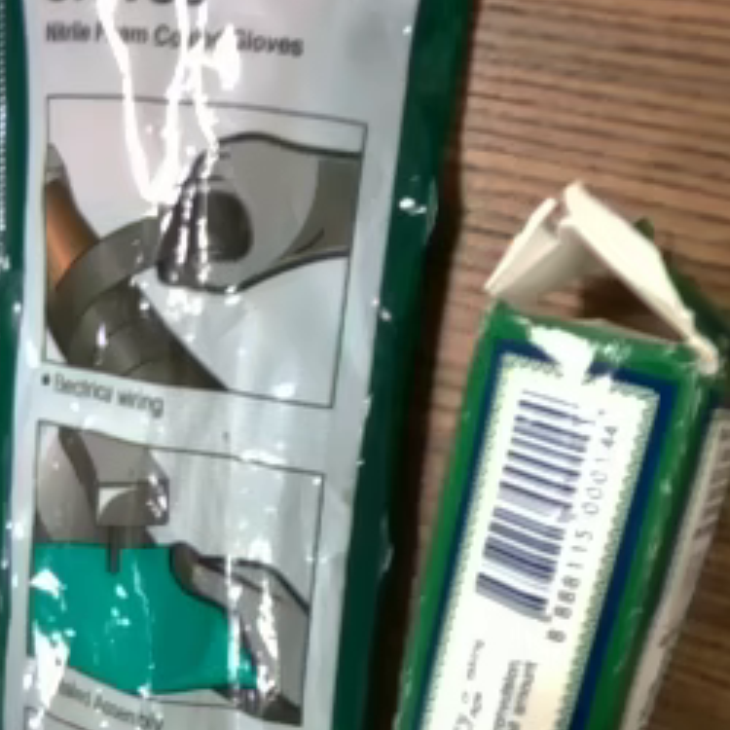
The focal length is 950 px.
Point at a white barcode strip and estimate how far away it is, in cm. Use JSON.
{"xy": [544, 471], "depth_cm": 10.0}
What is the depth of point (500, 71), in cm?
13.1
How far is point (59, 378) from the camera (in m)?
0.141
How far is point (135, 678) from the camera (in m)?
0.144
